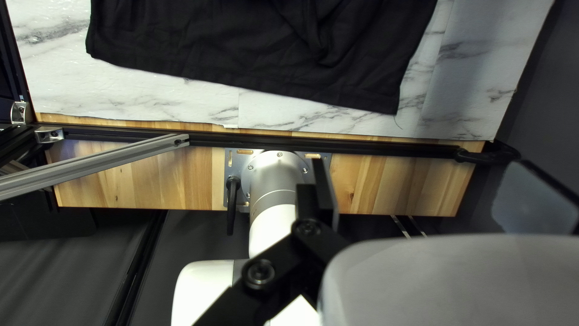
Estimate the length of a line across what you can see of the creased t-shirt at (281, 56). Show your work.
Real size ≈ 46.8 cm
Edges: (93, 56), (411, 56)
Size in the image = 411 − 93 = 318 px
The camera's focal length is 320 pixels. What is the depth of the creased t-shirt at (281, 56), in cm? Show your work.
Distance from the camera = focal length × real size / size in the image = 320 × 46.8 / 318 = 47.1 cm
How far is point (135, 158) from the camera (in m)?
0.448
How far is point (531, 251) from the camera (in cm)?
7.5
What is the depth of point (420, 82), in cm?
51.6
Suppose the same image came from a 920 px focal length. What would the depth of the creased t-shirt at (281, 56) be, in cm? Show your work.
Distance from the camera = focal length × real size / size in the image = 920 × 46.8 / 318 = 135.4 cm
